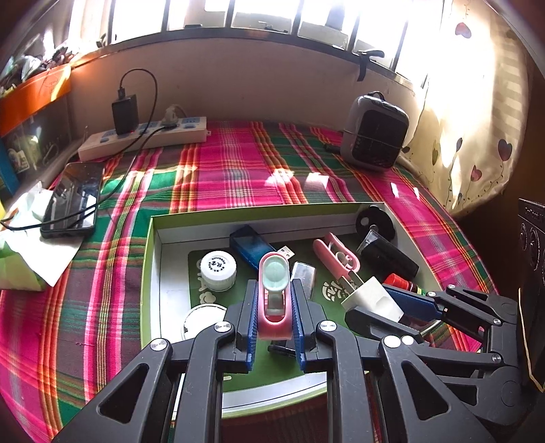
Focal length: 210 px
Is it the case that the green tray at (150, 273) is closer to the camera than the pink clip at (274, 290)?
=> Nope
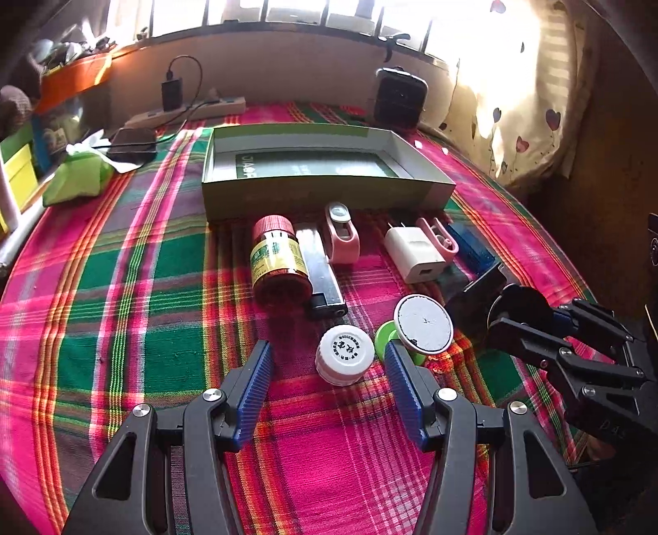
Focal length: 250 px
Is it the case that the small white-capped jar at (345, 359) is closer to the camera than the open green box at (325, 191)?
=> Yep
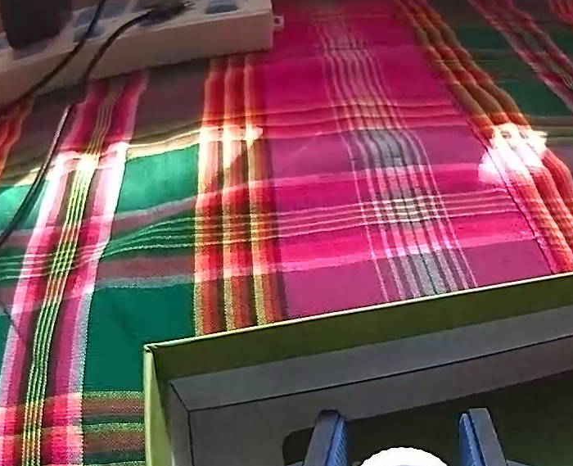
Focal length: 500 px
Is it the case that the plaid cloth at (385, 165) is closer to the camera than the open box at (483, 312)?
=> Nope
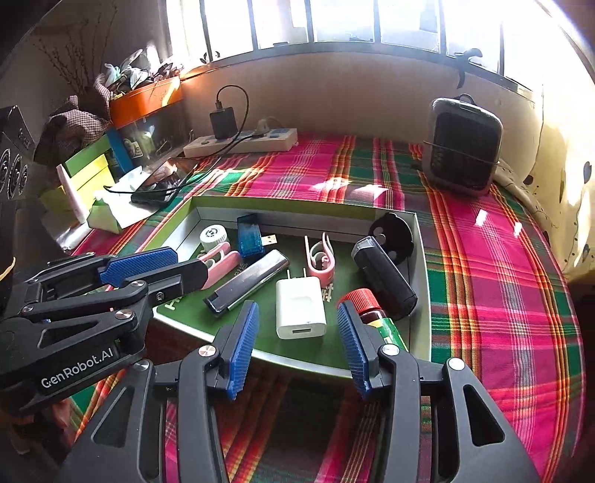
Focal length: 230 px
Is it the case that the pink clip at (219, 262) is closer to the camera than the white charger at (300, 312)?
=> Nope
